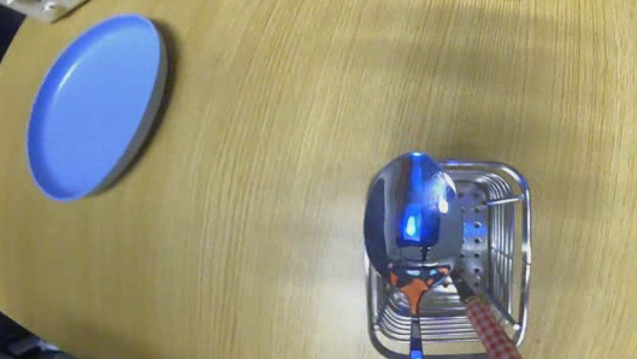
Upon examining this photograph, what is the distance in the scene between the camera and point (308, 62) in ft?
0.973

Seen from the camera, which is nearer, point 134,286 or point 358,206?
point 358,206

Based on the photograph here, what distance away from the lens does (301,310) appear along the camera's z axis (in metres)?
0.269

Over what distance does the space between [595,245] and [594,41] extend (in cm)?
18.3

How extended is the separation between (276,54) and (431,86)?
0.127m

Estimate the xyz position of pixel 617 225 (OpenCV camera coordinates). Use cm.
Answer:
(20.1, 2.9, 21.2)

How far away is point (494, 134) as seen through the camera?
0.810 feet

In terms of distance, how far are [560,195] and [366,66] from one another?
0.174 m

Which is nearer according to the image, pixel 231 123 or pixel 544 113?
pixel 544 113

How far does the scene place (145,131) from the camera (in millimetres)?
312

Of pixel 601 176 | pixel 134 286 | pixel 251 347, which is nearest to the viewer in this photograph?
pixel 601 176

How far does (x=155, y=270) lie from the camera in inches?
12.35

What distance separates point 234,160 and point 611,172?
27.5cm

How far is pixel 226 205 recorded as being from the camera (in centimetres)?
29.7

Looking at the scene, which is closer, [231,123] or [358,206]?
[358,206]

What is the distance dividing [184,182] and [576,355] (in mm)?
335

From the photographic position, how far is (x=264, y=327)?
27.6 centimetres

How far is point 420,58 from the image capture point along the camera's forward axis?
27.2 cm

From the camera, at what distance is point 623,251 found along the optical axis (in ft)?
0.680

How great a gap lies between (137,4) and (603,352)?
589 millimetres

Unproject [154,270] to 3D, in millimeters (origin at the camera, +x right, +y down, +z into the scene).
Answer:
(-145, 81, 314)

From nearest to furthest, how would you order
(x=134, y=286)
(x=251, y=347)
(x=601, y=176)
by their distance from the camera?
(x=601, y=176), (x=251, y=347), (x=134, y=286)

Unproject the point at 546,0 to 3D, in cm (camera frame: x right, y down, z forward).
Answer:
(16.5, -17.7, 25.1)
